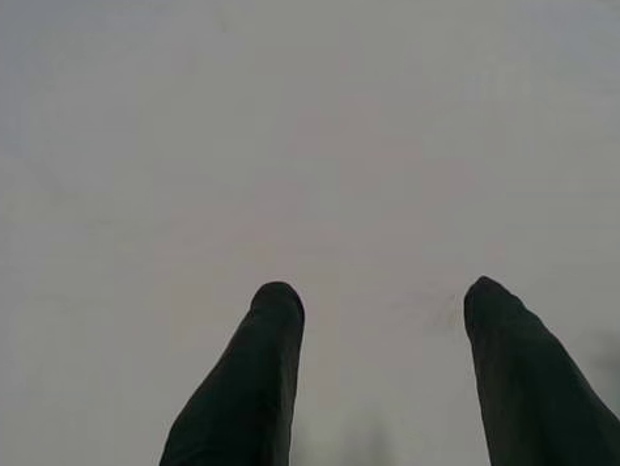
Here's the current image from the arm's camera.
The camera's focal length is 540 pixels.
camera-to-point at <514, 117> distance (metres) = 0.379
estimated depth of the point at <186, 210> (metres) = 0.392
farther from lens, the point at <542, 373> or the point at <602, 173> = point at <602, 173>
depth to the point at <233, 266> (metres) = 0.355
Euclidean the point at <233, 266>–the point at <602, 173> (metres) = 0.253
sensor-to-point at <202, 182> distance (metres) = 0.404
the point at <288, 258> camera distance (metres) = 0.348
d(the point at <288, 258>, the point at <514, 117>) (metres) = 0.196
